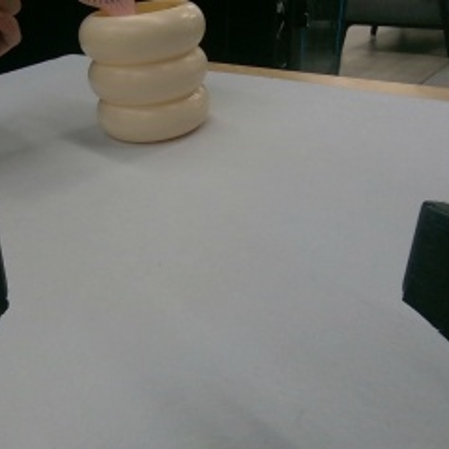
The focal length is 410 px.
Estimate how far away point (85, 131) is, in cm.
39.0
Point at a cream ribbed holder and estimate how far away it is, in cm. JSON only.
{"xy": [146, 73], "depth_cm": 31.3}
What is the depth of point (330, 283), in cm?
19.1
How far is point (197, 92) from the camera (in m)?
0.345
